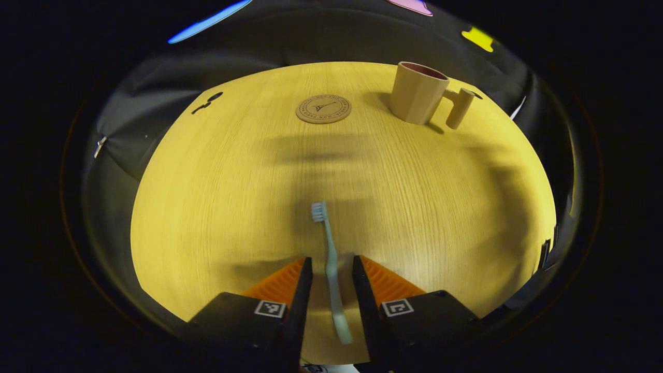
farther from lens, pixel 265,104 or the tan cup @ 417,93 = pixel 265,104
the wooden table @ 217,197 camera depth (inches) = 7.5
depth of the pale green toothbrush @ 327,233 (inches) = 6.5
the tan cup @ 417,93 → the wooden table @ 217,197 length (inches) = 13.0
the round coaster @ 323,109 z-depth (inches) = 10.1
